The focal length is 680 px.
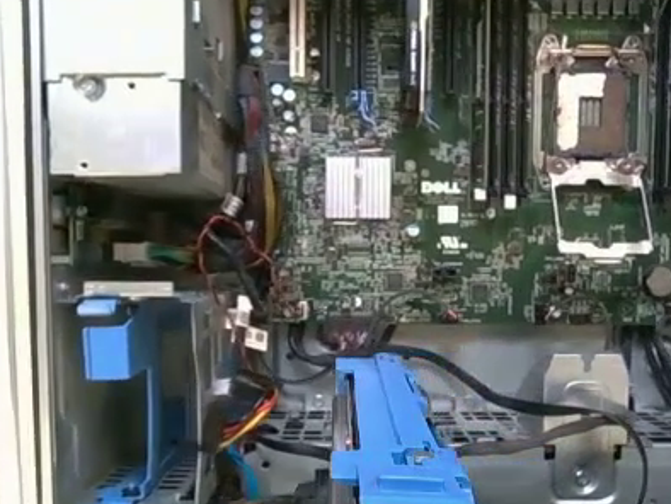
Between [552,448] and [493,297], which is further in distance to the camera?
[493,297]

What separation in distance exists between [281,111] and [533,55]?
0.174m

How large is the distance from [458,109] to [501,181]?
2.21 inches

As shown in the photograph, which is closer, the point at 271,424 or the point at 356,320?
the point at 271,424

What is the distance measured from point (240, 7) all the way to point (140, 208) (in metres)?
0.157

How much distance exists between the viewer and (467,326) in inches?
18.63

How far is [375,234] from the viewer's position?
1.531 feet

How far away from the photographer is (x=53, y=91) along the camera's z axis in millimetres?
320

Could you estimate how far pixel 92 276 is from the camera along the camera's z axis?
34.1cm

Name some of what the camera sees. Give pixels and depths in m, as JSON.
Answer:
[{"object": "blue plastic drive cage", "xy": [130, 406], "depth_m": 0.409}, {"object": "green motherboard", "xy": [469, 148], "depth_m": 0.466}]

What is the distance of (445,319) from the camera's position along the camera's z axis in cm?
46.6

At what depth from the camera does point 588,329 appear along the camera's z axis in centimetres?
47.7

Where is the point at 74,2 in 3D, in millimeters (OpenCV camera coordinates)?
(-121, -115, 319)

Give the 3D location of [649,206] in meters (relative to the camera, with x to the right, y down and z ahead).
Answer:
(0.215, -0.030, 0.466)

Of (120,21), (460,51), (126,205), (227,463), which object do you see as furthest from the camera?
(460,51)

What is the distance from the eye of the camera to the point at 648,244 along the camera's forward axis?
1.433 feet

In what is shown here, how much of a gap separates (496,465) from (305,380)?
0.491ft

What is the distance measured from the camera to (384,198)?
18.08 inches
